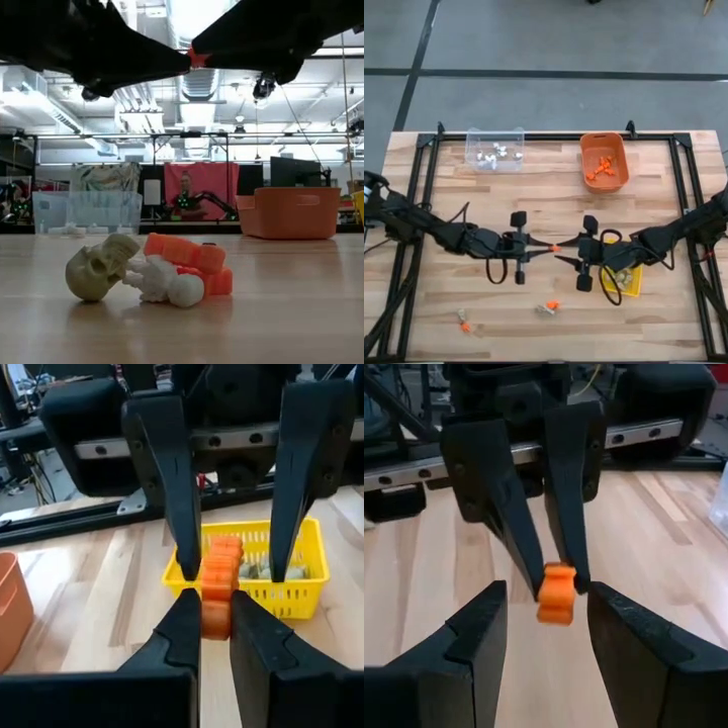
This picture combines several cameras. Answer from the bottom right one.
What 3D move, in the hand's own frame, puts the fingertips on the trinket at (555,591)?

0.001 metres to the right, 0.002 metres up, 0.003 metres forward

